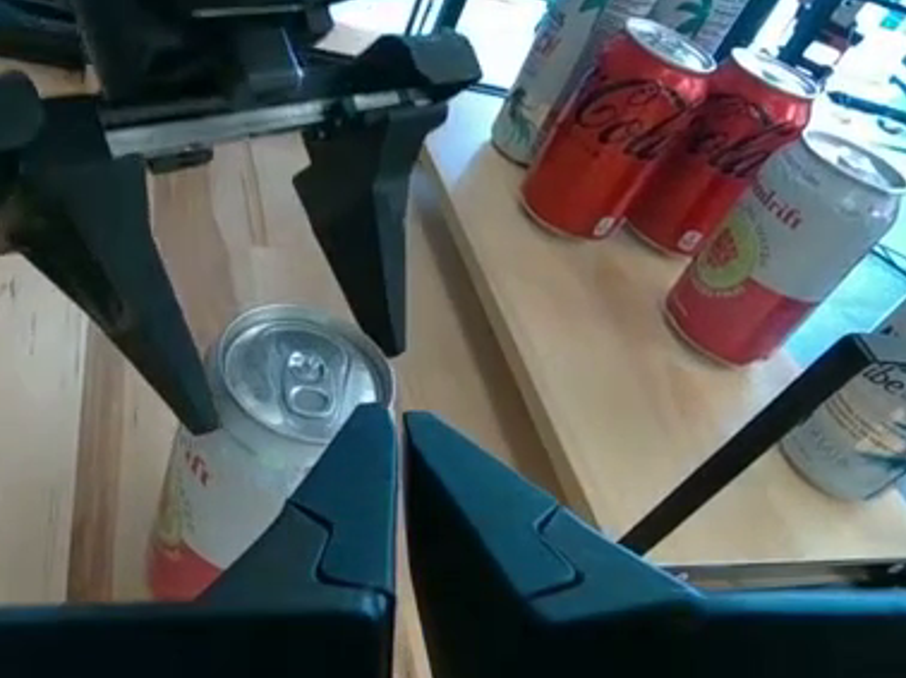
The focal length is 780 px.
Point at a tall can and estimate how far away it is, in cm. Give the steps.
Position in the image: (818, 207)
Opposite edges: (697, 347), (866, 151)
Span in pixels = √((866 − 697)² + (347 − 151)²) = 259 px
Actual span ≈ 12.6 cm
Depth = focal length × actual span / span in pixels = 780 × 12.6 / 259 = 37.9 cm
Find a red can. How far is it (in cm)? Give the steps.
Position in the image: (626, 113)
Opposite edges: (553, 229), (680, 34)
Span in pixels = √((680 − 553)² + (229 − 34)²) = 233 px
Actual span ≈ 12.7 cm
Depth = focal length × actual span / span in pixels = 780 × 12.7 / 233 = 42.5 cm
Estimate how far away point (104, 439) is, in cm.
33.6
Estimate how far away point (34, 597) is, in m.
0.28
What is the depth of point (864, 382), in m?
0.35
